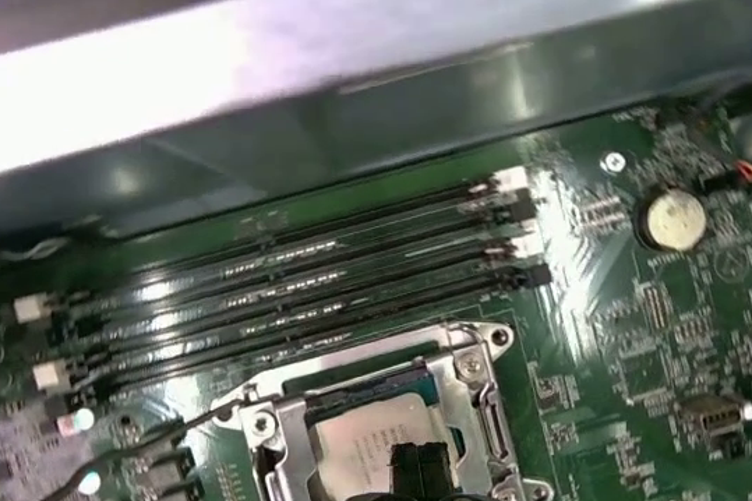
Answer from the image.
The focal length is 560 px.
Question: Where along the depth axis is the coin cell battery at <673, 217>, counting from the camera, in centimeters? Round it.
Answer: approx. 18 centimeters

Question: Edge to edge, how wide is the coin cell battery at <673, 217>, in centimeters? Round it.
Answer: approx. 2 centimeters

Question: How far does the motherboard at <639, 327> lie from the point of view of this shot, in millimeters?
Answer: approx. 189 millimeters

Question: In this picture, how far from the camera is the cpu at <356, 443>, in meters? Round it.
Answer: approx. 0.18 meters

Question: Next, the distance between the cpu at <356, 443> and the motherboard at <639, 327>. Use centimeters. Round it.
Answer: approx. 10 centimeters

